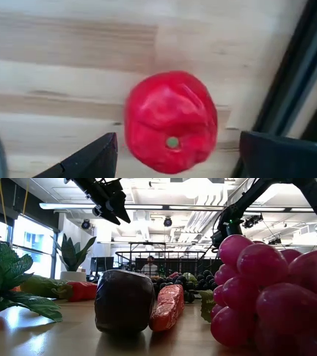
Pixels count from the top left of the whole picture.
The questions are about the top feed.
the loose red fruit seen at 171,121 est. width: 6 cm.
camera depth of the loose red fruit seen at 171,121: 14 cm.
